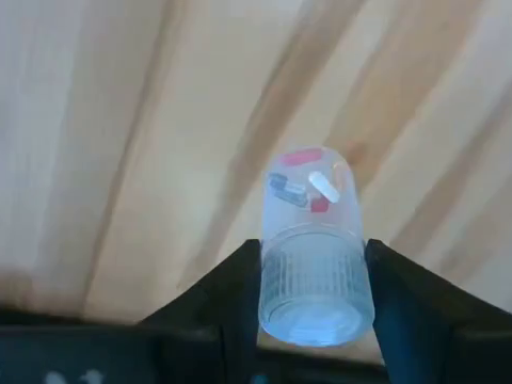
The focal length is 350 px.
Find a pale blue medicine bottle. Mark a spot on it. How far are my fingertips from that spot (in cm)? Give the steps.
Where the fingertips would meet: pixel (313, 255), depth ≈ 11.0 cm
Pale blue medicine bottle: pixel (309, 251), depth ≈ 9.4 cm
Ahead = object depth − fingertip depth = 9.4 − 11.0 = -1.6 cm
Right of the fingertips ≈ -0.2 cm
Down from the fingertips ≈ -0.4 cm
Total distance = √(ahead² + right² + down²) = √((-1.6)² + (-0.2)² + (-0.4)²) = 1.7 cm
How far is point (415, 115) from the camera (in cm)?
22.3
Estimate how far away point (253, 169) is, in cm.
22.4
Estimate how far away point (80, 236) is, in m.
0.227
